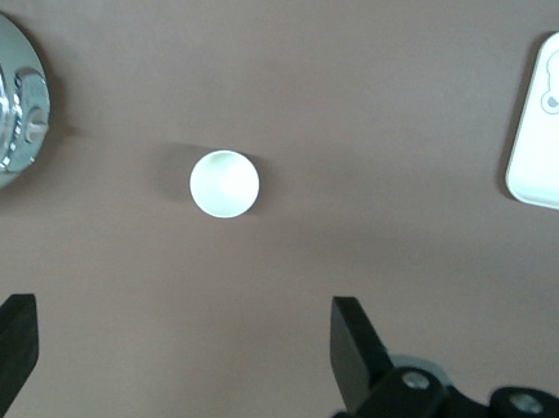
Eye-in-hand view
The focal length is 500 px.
What is the lateral distance, with direction, from the gripper tips to the cup seen at (224, 181)? Tell me briefly. -> Maybe 20 millimetres right.
Moving forward 1000 millimetres along where it's aimed, does the hand stay short of the cup seen at (224, 181)? Answer yes or no. -> no
